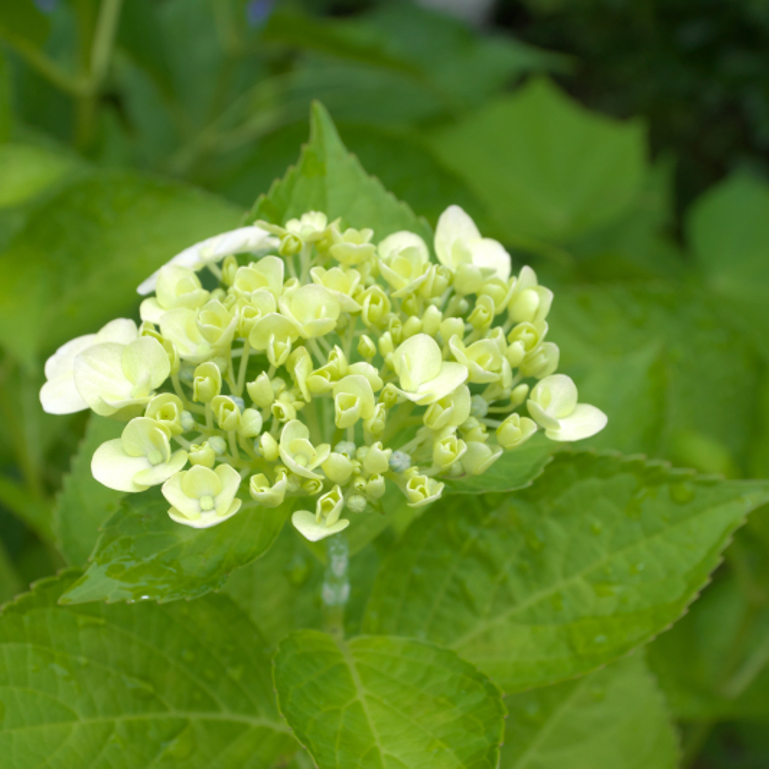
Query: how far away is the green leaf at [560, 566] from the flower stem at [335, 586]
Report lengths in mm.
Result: I'd say 48 mm.
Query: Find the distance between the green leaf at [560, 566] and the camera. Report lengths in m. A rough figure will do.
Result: Looks like 0.29 m.
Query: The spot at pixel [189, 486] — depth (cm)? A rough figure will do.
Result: I'd say 25 cm.
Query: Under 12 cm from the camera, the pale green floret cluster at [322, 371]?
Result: no
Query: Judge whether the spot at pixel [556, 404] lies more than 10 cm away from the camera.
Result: yes
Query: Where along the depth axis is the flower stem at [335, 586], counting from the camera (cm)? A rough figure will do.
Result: 28 cm, roughly.
